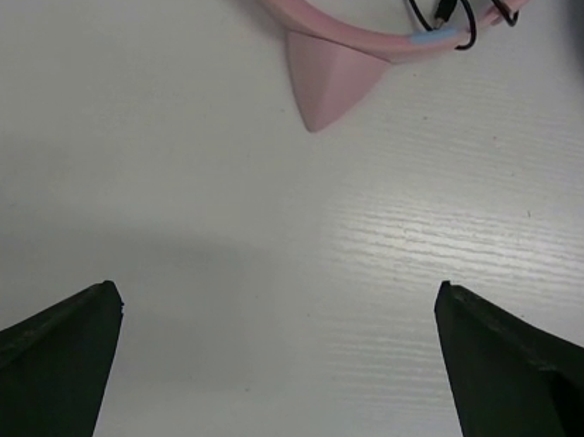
- Distance from the point at column 31, row 203 to the point at column 511, row 253?
a: 15.2 cm b: 41.0 cm c: 25.0 cm
- c
- How far from the camera would you say the point at column 349, row 367 is?
a: 28.8 cm b: 100.4 cm c: 53.7 cm
- a
- How far does the point at column 522, row 41 lie from the point of view of this shot?
a: 3.9 cm b: 15.2 cm c: 7.7 cm d: 29.9 cm
- d
- is the point at column 397, row 100 further away than 20 cm from cam
a: Yes b: No
- a
- Where along the depth axis is the point at column 31, row 203, counting from the camera?
a: 13.9 cm b: 7.1 cm c: 27.3 cm
- c
- depth from camera for the point at column 61, row 286
a: 49.1 cm b: 27.4 cm c: 88.2 cm
- b
- Give me the direct distance from the point at column 522, row 41 to the point at column 481, row 65.
a: 9.1 cm b: 2.7 cm c: 5.0 cm
- b
- The point at column 511, row 253 is how far from the camera?
a: 29.7 cm b: 18.8 cm
- a
